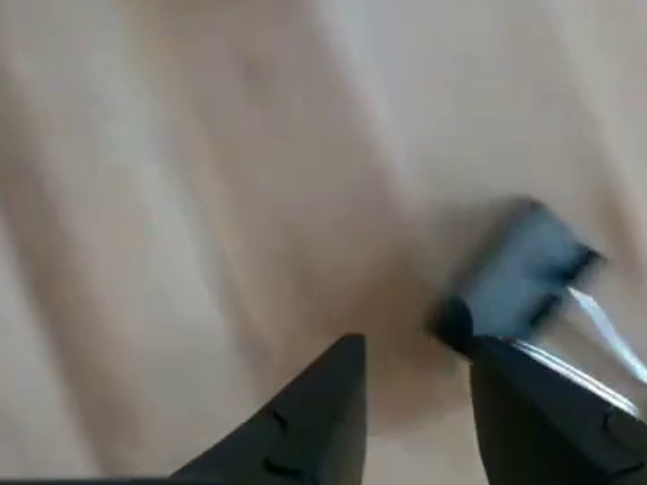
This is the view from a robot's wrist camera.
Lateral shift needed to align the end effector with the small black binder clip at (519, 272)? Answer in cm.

1.9 centimeters right

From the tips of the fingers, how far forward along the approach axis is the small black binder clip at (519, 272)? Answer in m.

About 0.010 meters

